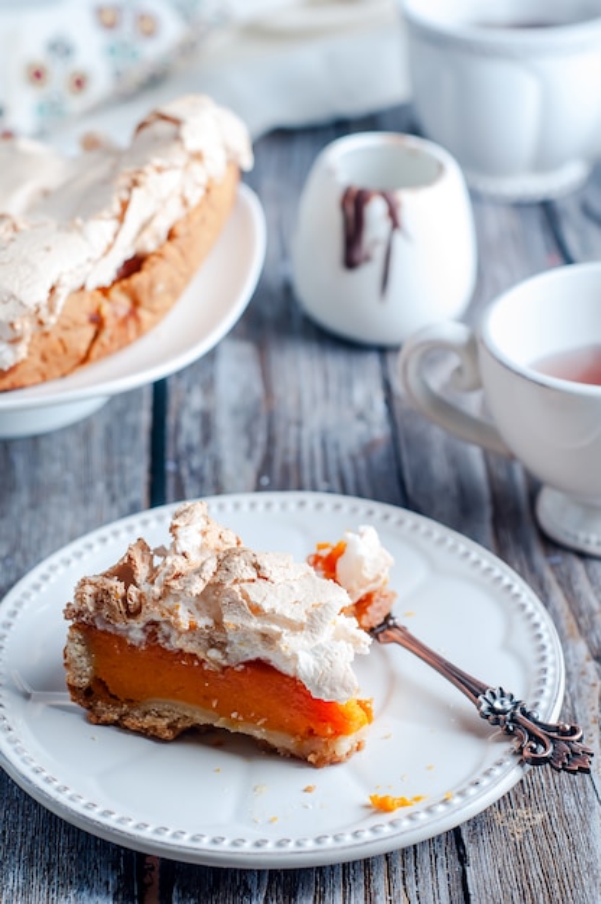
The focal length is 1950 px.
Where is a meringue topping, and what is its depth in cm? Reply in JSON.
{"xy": [227, 605], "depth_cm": 61.1}
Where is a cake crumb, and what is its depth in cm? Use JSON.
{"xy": [393, 802], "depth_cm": 59.2}
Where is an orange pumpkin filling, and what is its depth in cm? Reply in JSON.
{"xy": [217, 688], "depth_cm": 62.6}
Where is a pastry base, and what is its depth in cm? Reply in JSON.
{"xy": [198, 714], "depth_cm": 63.1}
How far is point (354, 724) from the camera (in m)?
0.614
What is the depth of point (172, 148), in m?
0.820
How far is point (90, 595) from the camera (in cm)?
62.5
